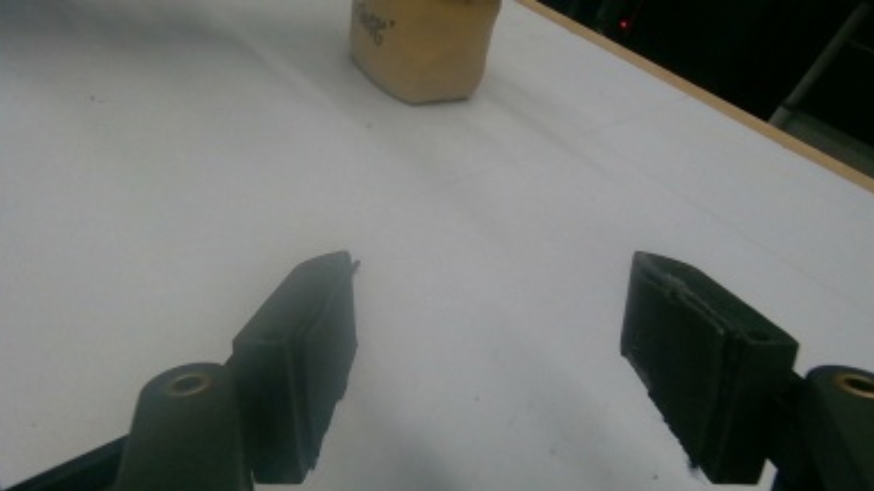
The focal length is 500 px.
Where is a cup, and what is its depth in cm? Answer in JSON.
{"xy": [423, 39], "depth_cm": 25.1}
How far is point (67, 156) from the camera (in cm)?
18.7
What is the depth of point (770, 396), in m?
0.070
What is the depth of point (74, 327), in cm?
13.9
